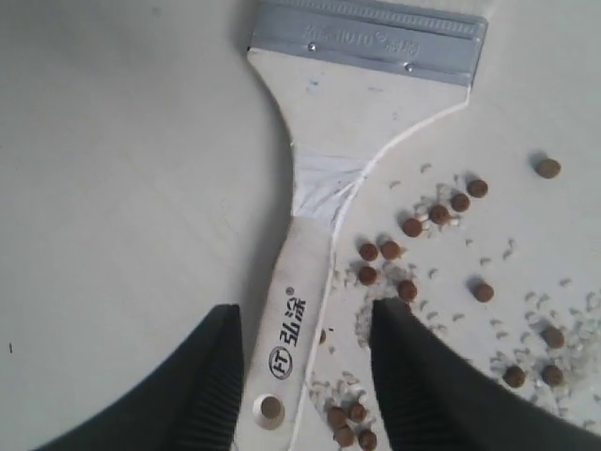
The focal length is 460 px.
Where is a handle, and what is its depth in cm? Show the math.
Pixel: (286, 338)
Edges: (259, 330), (314, 344)
Span in pixels = √((314 − 259)² + (344 − 330)²) = 57 px
True span ≈ 2.3 cm
Depth = focal length × true span ÷ span in pixels = 460 × 2.3 ÷ 57 = 18.6 cm
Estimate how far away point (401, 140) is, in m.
0.196
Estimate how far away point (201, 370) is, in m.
0.085
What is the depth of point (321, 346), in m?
0.198
